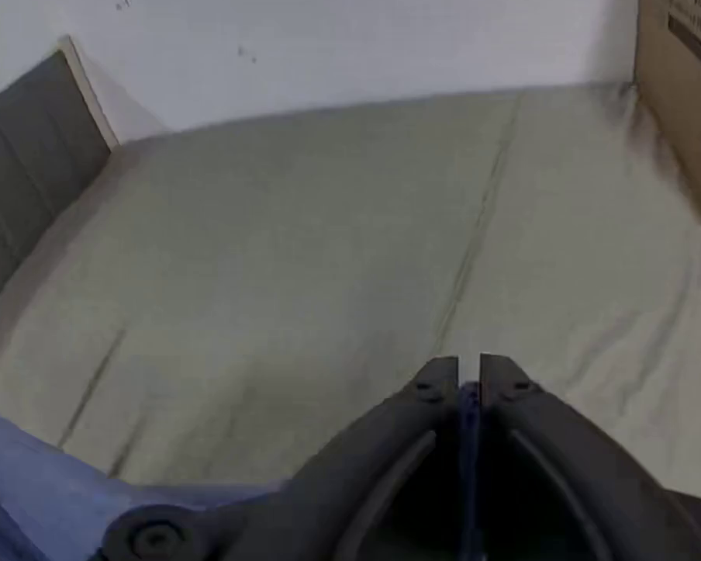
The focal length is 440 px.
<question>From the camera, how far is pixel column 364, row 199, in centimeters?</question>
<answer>73.9</answer>
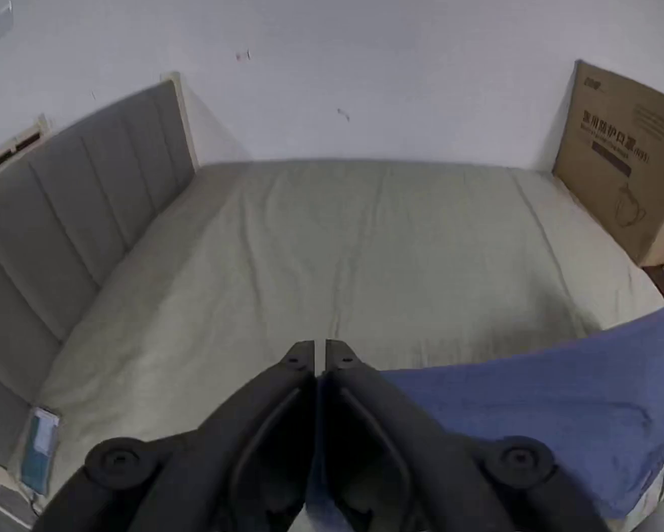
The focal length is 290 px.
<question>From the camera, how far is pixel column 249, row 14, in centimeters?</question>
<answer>63.3</answer>
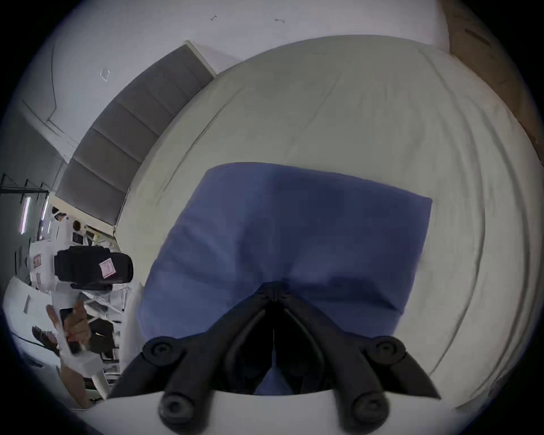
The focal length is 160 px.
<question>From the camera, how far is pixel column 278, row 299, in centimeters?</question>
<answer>8.1</answer>
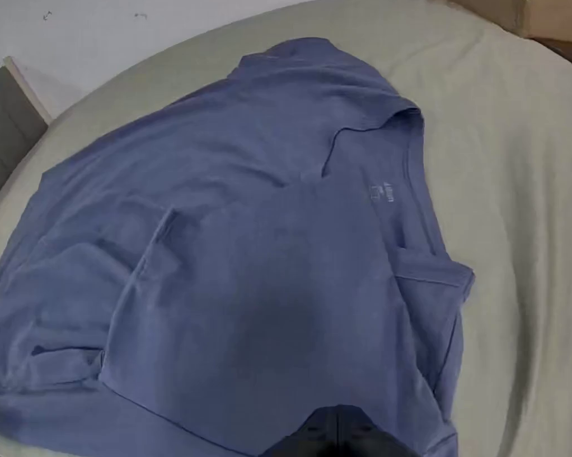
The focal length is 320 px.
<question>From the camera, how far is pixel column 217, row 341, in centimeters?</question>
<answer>19.9</answer>
